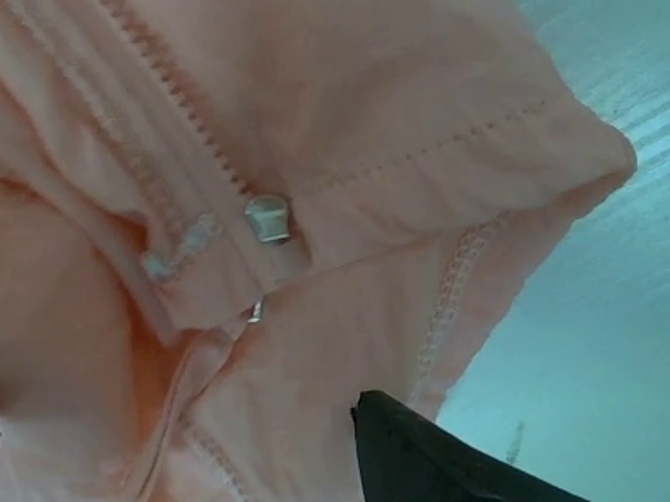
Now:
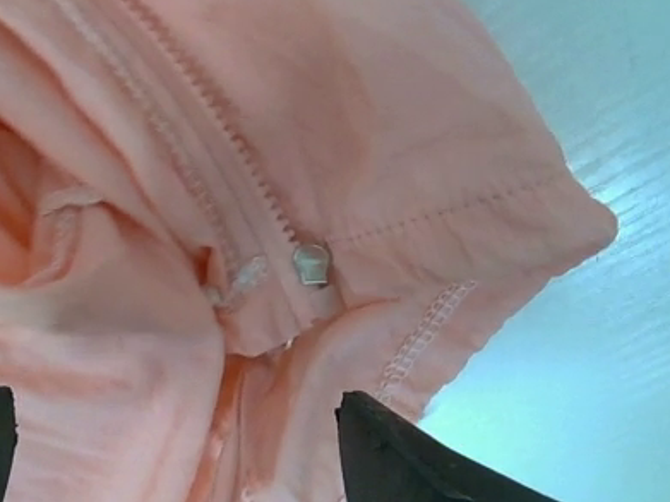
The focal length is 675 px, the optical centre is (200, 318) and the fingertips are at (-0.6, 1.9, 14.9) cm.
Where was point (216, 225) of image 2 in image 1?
[148, 181]
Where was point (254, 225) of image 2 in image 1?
[195, 178]
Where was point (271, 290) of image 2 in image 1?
[224, 250]
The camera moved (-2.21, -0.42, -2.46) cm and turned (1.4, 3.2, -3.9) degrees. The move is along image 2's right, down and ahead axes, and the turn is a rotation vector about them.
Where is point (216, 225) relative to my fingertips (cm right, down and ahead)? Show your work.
Same point in image 1: (148, 181)
Lens distortion: small
Without the rotation = (148, 181) rotated by (-1.4, -3.2, 3.9) degrees = (119, 193)
Disparity in x = 119 − 216 = -97 px
Pixels from centre = 119 − 200 = -81 px
Depth = (focal length × move right − pixels from centre × move ahead) / disparity = (675 × (-2.21) − (-81) × (-2.46)) / (-97) = (-1491.75 − 199.26) / (-97) = -1691.01 / (-97) = 17.4 cm
Right of the camera = (x − centre x) × depth / focal length = (216 − 200) × 17.4 / 675 = 0.4 cm
Down from the camera = (y − centre y) × depth / focal length = (225 − 318) × 17.4 / 675 = -2.4 cm
From the fingertips = (right, down, depth) − fingertips = (0.4, -2.4, 17.4) − (-0.6, 1.9, 14.9) = (1.0, -4.3, 2.5) cm
Would the fingertips close on that exact spot? no
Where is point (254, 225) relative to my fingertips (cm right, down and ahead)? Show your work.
Same point in image 1: (195, 178)
Lens distortion: small
Without the rotation = (195, 178) rotated by (-1.4, -3.2, 3.9) degrees = (166, 194)
Disparity in x = 166 − 254 = -88 px
Pixels from centre = 166 − 200 = -34 px
Depth = (focal length × move right − pixels from centre × move ahead) / disparity = (675 × (-2.21) − (-34) × (-2.46)) / (-88) = (-1491.75 − 83.64) / (-88) = -1575.39 / (-88) = 17.9 cm
Right of the camera = (x − centre x) × depth / focal length = (254 − 200) × 17.9 / 675 = 1.4 cm
Down from the camera = (y − centre y) × depth / focal length = (225 − 318) × 17.9 / 675 = -2.5 cm
From the fingertips = (right, down, depth) − fingertips = (1.4, -2.5, 17.9) − (-0.6, 1.9, 14.9) = (2.0, -4.4, 3.0) cm
Would the fingertips close on that exact spot? no
